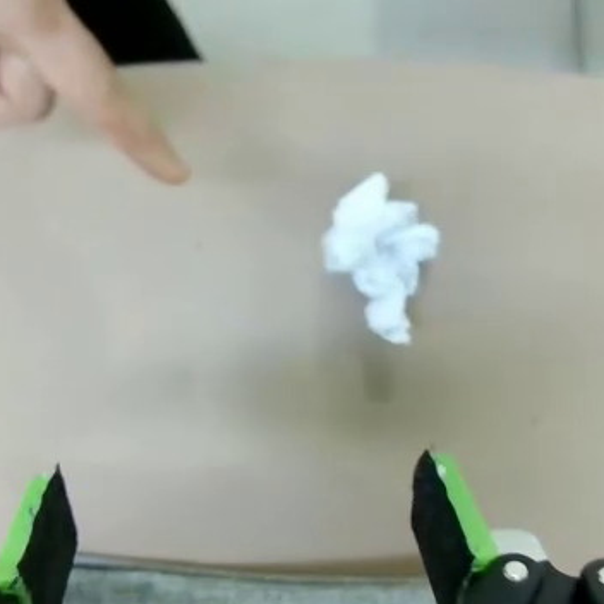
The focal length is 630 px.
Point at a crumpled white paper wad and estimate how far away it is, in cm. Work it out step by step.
Pixel: (380, 254)
Endpoints: (356, 286), (429, 223)
Apparent size = √((429 − 356)² + (286 − 223)²) = 96 px
True size ≈ 4.6 cm
Distance from the camera = focal length × true size ÷ apparent size = 630 × 4.6 ÷ 96 = 30.2 cm
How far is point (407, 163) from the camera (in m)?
0.296
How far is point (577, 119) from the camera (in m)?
0.278
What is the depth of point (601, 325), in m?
0.281
